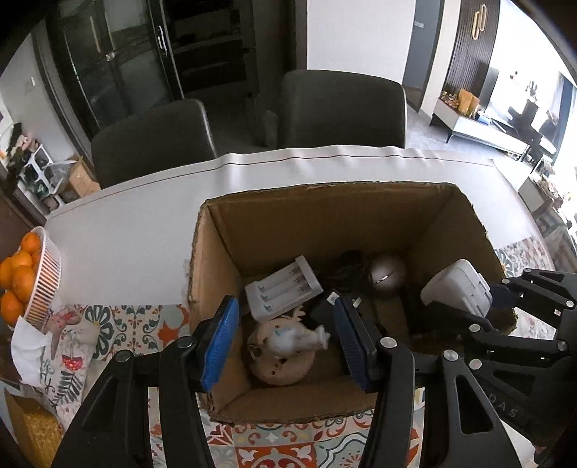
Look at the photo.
Prompt: Using a heat-style depth colormap where near is light and far is dark, would the white plug adapter or the white battery charger be the lighter patch? Answer the white battery charger or the white plug adapter.
Response: the white plug adapter

Prompt: Sliding the pale ball away from the beige round deer figurine? Push it left or right, as the camera sees it?
Response: right

Prompt: If the arm picks up objects in order from the left of the image to the right, which does it grab first, the pale ball or the beige round deer figurine?
Response: the beige round deer figurine

Prompt: Swinging the camera left or right would put the white plug adapter closer to the centre of view. Which is it?
Response: right

Prompt: Moving straight from the camera at a steady speed, which of the white plug adapter or the beige round deer figurine would be reached later?
Response: the beige round deer figurine

Prompt: If the white battery charger were slid straight toward the white plug adapter, would it move right or left across the image?
Response: right

